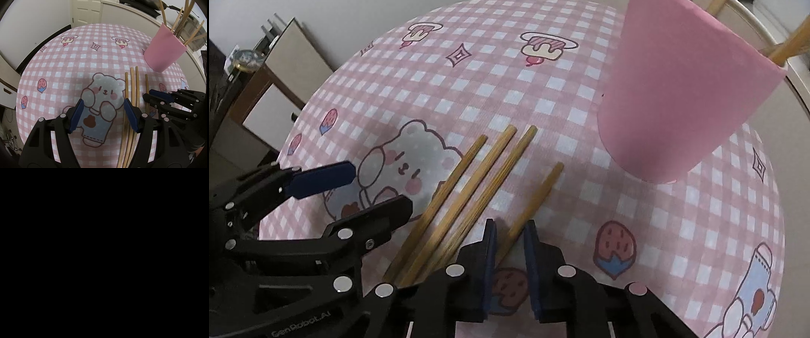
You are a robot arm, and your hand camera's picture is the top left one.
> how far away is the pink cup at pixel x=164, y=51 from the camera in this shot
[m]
Its depth is about 0.126 m.
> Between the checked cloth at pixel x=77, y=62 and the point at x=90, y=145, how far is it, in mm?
Best guess: 160 mm.
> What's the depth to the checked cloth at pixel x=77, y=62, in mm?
Somewhere near 158 mm.
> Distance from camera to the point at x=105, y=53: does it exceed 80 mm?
Yes
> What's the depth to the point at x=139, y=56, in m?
The point at x=139, y=56 sits about 0.191 m away.
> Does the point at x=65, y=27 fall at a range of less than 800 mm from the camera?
No
